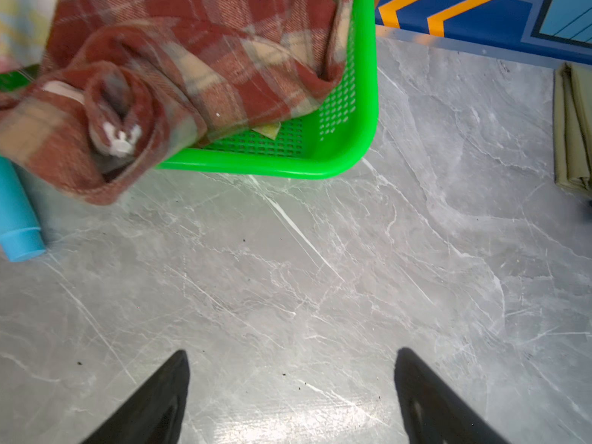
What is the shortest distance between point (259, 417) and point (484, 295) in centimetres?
32.5

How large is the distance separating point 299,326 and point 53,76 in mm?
287

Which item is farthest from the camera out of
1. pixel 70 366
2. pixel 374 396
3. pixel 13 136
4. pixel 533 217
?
pixel 533 217

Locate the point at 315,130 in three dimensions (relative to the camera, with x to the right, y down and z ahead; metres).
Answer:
(0.024, -0.105, 0.311)

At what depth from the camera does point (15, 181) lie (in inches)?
9.20

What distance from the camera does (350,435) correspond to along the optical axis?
11.43 inches

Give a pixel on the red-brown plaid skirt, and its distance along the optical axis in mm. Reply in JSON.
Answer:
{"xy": [176, 75], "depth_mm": 210}

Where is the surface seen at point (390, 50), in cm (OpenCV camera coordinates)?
(13.8, -23.4, 36.8)

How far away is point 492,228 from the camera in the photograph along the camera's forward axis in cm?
36.9

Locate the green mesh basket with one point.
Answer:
[366,95]

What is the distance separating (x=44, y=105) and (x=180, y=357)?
161 mm

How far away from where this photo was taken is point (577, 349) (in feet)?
1.230

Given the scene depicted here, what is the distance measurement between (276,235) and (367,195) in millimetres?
129

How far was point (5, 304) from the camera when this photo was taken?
0.775ft

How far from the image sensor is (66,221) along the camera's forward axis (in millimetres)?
255

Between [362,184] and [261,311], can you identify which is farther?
[362,184]

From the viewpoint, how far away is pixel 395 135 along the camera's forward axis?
0.352 meters

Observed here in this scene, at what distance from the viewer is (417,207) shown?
13.61 inches

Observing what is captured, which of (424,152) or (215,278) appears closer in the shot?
(215,278)
